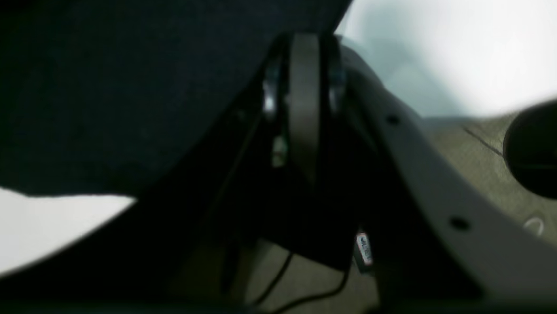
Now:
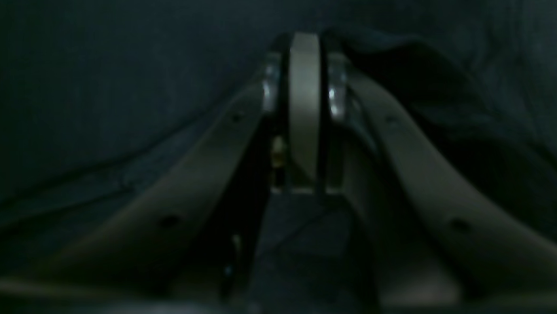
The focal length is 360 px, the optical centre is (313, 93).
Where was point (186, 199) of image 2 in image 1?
on the gripper
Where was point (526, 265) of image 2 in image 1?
on the gripper
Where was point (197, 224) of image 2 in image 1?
on the gripper
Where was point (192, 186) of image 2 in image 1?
on the gripper
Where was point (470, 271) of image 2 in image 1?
on the gripper
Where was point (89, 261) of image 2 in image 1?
on the gripper
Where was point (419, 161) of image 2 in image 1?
on the gripper
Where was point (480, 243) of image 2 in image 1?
on the gripper
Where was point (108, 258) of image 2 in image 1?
on the gripper
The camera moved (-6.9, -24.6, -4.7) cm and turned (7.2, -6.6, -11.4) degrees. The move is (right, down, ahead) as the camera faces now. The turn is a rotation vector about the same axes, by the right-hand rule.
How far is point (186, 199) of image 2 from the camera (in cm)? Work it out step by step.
Match in image 1: it moves with the camera, so can't triangulate
Depth by eye ≈ 6.2 cm
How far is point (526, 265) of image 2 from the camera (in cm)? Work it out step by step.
Match in image 1: it moves with the camera, so can't triangulate
Depth by eye ≈ 5.0 cm
